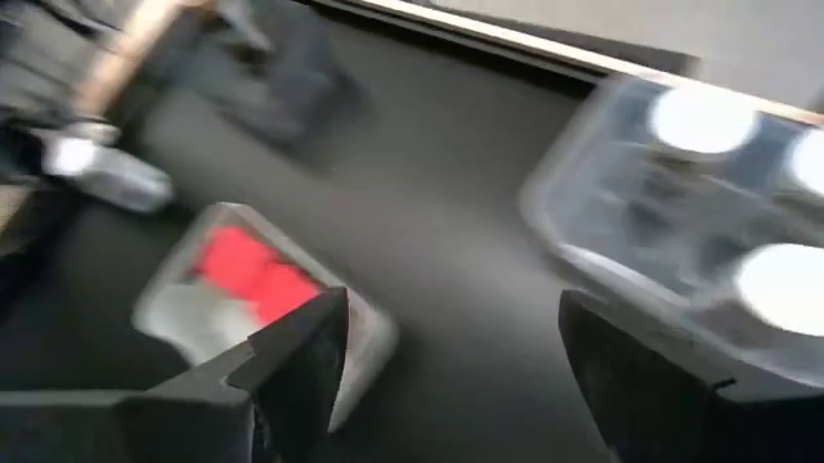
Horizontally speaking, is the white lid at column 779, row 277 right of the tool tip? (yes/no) Yes
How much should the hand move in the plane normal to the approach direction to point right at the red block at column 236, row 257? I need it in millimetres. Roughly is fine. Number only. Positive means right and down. [-165, 88]
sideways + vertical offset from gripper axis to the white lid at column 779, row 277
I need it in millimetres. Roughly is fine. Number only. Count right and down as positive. [169, 36]
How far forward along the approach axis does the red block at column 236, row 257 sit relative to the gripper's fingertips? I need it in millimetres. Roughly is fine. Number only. 229
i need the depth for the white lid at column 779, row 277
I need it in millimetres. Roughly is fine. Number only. 205
